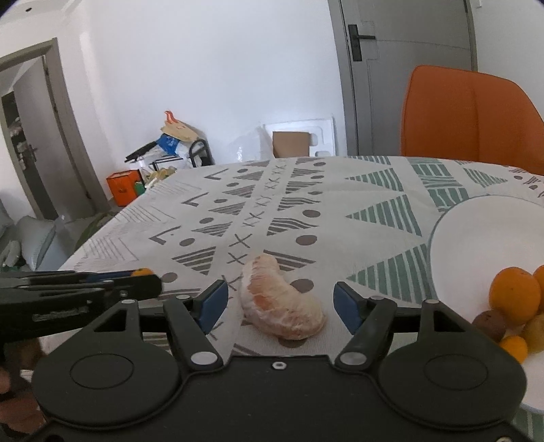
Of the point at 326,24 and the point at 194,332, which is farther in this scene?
the point at 326,24

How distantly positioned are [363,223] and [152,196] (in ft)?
1.154

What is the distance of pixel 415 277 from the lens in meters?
0.173

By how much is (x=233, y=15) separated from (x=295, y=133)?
91.8 cm

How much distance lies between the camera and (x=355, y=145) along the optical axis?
4.920 ft

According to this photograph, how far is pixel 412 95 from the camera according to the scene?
468 millimetres

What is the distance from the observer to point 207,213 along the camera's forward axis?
1.032 feet

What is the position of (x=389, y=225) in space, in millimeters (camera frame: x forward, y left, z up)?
(229, -106, 0)

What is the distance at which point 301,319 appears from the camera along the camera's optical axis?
0.157 m

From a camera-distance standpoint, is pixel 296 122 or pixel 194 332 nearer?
pixel 194 332

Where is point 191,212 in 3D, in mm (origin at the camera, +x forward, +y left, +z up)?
(324, 117, 17)

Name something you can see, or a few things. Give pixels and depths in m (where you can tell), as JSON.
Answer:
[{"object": "orange chair", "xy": [466, 115], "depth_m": 0.467}, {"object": "white plate", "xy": [476, 238], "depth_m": 0.165}, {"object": "brown fruit", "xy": [490, 322]}]

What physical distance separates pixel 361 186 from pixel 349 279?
5.90 inches

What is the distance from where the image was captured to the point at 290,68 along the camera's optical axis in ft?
4.360

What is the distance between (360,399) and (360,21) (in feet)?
5.279

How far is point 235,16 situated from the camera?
117.8 centimetres

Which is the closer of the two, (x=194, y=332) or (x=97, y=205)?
(x=194, y=332)

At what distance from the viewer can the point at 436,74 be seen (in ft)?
1.504
